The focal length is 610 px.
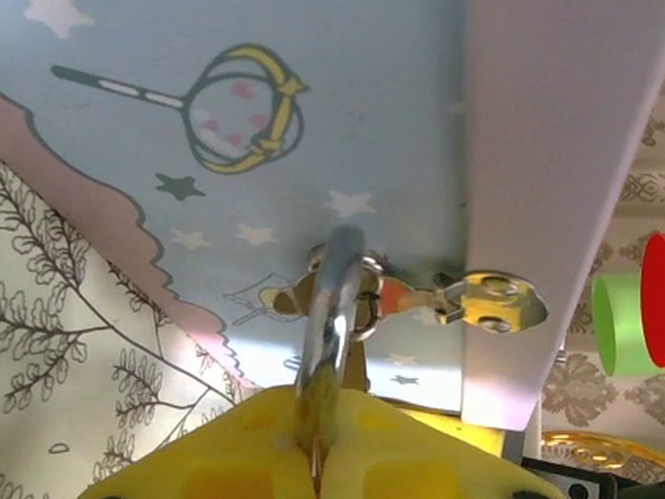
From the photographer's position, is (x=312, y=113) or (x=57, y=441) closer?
(x=312, y=113)

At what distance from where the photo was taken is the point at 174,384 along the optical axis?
13.2 centimetres

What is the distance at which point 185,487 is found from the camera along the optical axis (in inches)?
2.77

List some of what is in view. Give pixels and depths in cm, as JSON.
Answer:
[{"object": "small brass hasp", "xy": [485, 301], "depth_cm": 8.7}, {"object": "pale blue picture tin", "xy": [271, 14], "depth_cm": 5.1}]

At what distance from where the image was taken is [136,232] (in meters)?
0.093

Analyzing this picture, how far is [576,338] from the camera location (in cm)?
62.8

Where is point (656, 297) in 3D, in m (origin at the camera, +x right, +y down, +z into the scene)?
(0.205, 0.030, 0.396)

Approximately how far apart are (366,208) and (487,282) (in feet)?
0.069

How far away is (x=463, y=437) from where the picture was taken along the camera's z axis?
162mm

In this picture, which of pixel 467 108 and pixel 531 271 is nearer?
pixel 467 108

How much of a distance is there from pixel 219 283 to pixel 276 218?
29 millimetres

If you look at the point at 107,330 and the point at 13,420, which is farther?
the point at 107,330

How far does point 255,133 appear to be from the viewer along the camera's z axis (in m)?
0.066

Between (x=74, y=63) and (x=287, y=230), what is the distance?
0.117ft

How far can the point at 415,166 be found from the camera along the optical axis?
0.215 feet

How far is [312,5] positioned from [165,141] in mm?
28

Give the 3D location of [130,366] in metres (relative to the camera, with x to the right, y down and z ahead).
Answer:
(-0.038, 0.022, 0.114)

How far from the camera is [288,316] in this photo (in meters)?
0.114
